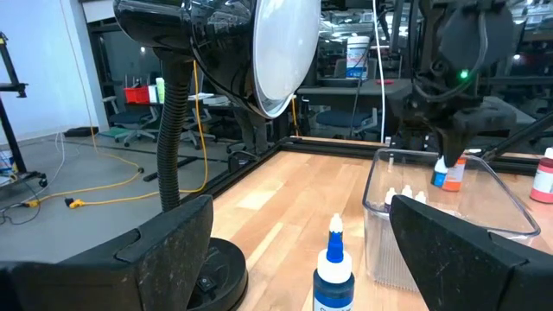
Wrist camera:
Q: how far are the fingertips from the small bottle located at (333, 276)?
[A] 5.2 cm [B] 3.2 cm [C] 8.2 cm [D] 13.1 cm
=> [D] 13.1 cm
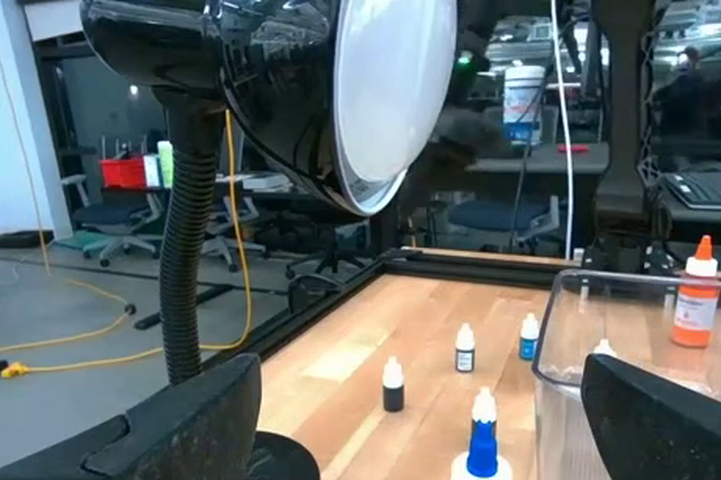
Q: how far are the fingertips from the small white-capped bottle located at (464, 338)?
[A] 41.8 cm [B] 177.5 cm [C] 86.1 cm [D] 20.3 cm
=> [A] 41.8 cm
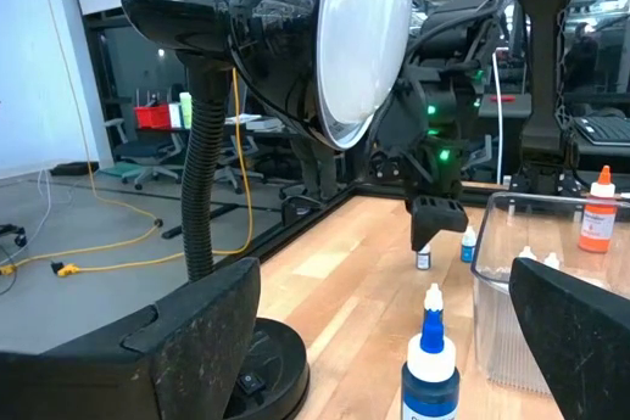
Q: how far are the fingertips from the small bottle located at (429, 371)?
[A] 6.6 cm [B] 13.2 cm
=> [B] 13.2 cm
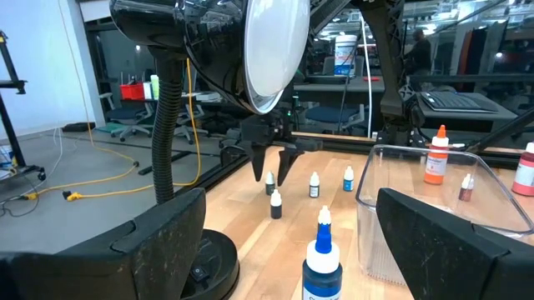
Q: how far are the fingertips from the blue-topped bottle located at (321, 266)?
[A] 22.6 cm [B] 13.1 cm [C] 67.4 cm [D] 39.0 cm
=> [B] 13.1 cm
